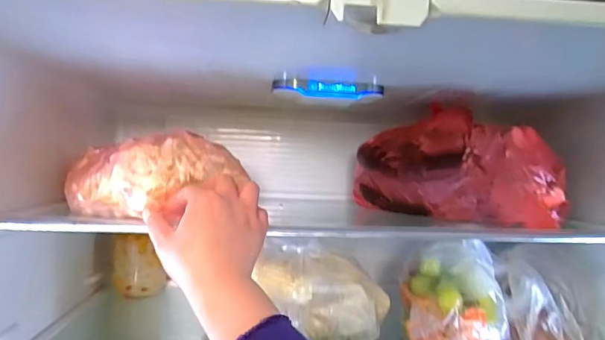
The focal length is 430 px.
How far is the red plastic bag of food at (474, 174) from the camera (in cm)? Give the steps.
Edges: (356, 152), (566, 178)
Actual span ≈ 28.7 cm
Span in the image = √((566 − 356)² + (178 − 152)²) = 212 px
Depth = focal length × actual span / span in the image = 430 × 28.7 / 212 = 58.2 cm
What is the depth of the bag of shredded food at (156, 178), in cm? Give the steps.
Edges: (66, 201), (237, 158)
Actual span ≈ 19.2 cm
Span in the image = √((237 − 66)² + (201 − 158)²) = 176 px
Depth = focal length × actual span / span in the image = 430 × 19.2 / 176 = 46.9 cm
